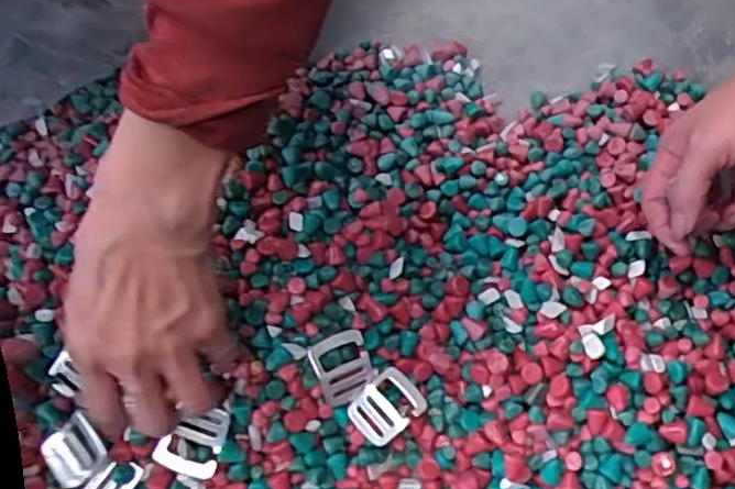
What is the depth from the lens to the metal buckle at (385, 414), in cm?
45.6
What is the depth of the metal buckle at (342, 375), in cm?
45.5
